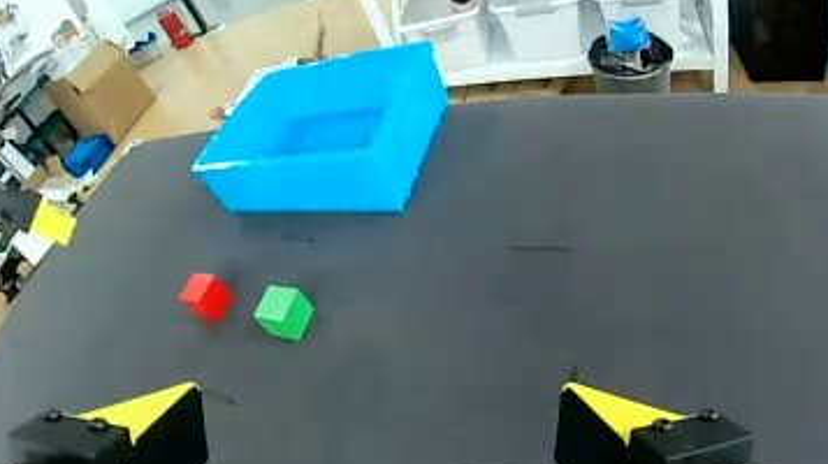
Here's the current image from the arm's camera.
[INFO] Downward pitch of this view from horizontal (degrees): 44
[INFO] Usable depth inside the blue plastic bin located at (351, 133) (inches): 2.7
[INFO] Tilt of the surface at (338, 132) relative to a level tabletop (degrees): 2
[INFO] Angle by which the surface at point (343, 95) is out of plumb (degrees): 6
